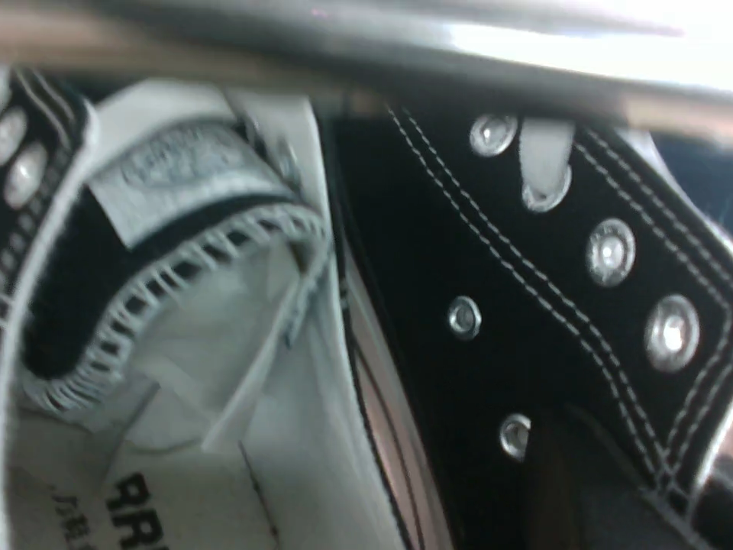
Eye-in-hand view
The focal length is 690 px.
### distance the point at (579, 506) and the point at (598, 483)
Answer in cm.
0.4 centimetres

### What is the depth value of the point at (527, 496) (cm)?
11.3 centimetres

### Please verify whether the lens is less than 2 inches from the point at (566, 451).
no

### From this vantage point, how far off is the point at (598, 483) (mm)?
92 millimetres

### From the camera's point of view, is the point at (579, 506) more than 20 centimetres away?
no

